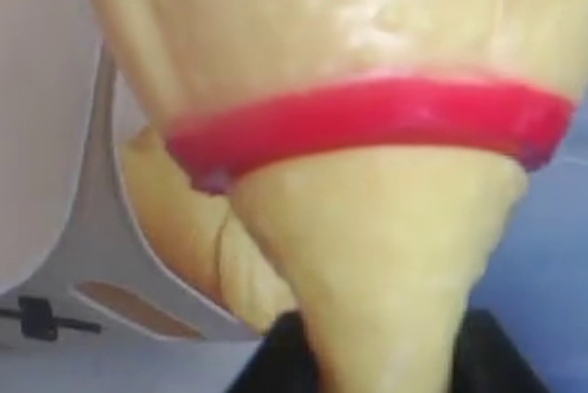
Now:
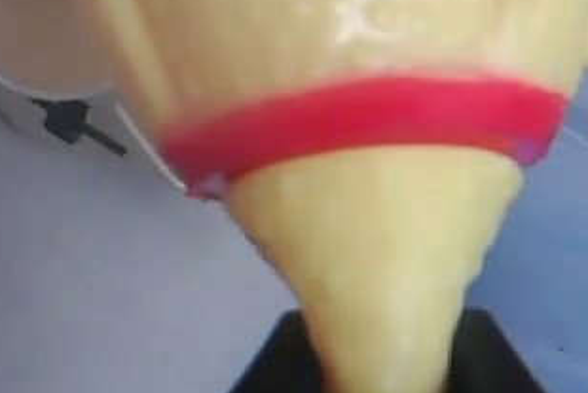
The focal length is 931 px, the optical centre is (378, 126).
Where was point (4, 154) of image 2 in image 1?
[4, 378]
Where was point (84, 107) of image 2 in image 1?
[44, 302]
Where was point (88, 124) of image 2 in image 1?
[56, 316]
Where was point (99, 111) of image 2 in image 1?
[59, 301]
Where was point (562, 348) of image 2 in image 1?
out of view
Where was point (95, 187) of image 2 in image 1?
[102, 376]
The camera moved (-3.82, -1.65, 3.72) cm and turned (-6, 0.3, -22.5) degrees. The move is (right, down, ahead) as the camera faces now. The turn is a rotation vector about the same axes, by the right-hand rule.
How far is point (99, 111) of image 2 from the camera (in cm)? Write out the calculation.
Same point in image 1: (59, 301)
Lens distortion: small
Corrected for the turn = (59, 301) rotated by (6, -0.3, 22.5) degrees = (32, 69)
Disparity in x = 32 − 99 = -67 px
Pixels from centre = 32 − 378 = -346 px
Depth = (focal length × move right − pixels from centre × move ahead) / disparity = (931 × (-3.82) − (-346) × 3.72) / (-67) = (-3556.42 − (-1287.12)) / (-67) = -2269.3 / (-67) = 33.9 cm
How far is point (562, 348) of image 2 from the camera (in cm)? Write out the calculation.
Same point in image 1: out of view, so can't triangulate
Depth ≈ 151.2 cm
